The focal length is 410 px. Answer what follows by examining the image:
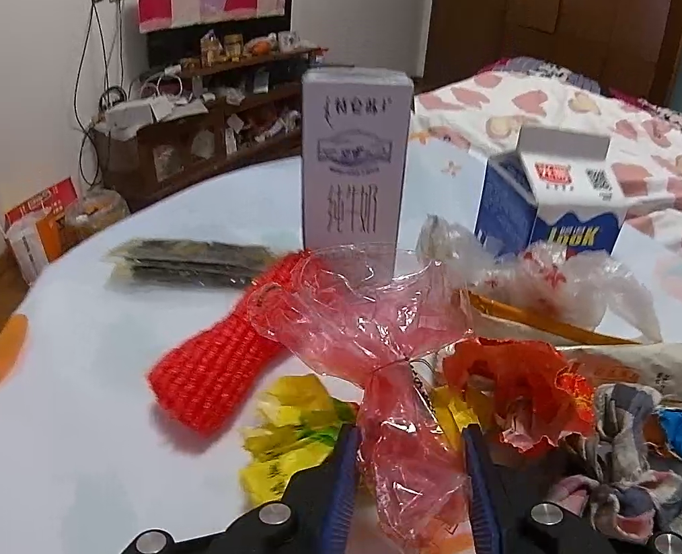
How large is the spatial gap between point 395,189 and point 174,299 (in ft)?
0.49

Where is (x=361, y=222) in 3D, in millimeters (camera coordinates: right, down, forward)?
(11, -31, 233)

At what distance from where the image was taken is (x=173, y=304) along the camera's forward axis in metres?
0.24

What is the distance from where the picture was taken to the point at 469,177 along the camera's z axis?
1.251ft

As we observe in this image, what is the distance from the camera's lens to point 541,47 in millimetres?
2647

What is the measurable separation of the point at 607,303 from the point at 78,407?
287 millimetres

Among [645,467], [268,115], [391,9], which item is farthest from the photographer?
[391,9]

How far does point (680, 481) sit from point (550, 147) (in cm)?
19.7

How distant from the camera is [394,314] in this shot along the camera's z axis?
141 mm

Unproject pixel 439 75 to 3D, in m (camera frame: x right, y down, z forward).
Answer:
(0.898, -2.055, 3.749)

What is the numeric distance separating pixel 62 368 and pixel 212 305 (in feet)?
0.34

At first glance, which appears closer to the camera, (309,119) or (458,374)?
(458,374)

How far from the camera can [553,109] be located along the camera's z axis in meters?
0.96

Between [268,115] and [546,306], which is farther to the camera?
[268,115]

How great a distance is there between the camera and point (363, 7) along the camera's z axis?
2.80 metres

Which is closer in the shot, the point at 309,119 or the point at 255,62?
the point at 309,119

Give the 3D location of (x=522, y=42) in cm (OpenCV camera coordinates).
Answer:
(134.8, -196.3, 273.4)

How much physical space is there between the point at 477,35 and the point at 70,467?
4.11 meters

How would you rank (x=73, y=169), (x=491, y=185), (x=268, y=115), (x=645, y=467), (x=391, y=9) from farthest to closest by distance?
(x=391, y=9)
(x=268, y=115)
(x=73, y=169)
(x=491, y=185)
(x=645, y=467)

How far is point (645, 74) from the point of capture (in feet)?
7.13

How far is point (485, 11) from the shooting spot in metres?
3.07

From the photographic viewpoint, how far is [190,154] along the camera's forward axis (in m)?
1.69

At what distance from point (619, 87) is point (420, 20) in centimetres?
204.9
